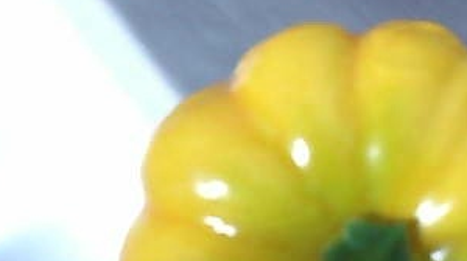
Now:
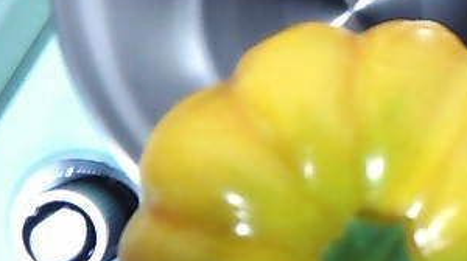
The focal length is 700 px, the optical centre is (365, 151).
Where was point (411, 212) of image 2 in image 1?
moved
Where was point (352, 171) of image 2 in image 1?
moved
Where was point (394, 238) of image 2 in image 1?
moved
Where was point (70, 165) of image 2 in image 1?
out of view
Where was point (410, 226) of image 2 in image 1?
moved
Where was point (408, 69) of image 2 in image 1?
moved
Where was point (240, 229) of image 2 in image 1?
moved
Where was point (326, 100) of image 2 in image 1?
moved
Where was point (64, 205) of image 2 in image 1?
out of view
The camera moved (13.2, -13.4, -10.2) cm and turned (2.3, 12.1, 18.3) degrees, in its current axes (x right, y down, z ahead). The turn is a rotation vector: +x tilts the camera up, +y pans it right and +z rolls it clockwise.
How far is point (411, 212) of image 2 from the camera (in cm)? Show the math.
Match in image 1: it moved, so can't triangulate
Estimated depth ≈ 10.1 cm
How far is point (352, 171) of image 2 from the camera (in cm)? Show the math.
Match in image 1: it moved, so can't triangulate
Estimated depth ≈ 10.1 cm
